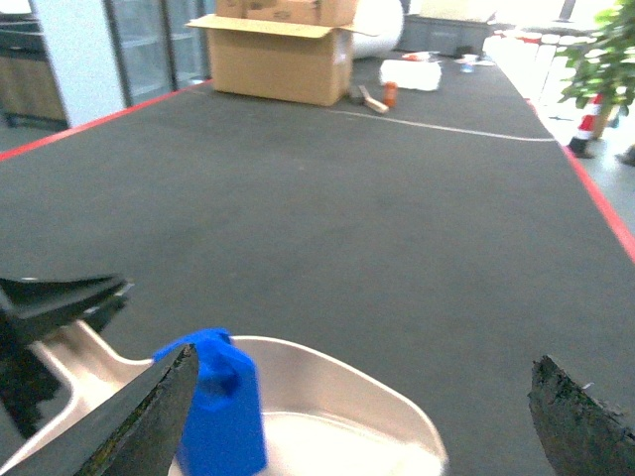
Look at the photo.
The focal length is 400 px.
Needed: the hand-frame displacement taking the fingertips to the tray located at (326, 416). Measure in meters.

0.009 m left / 0.165 m down / 0.097 m forward

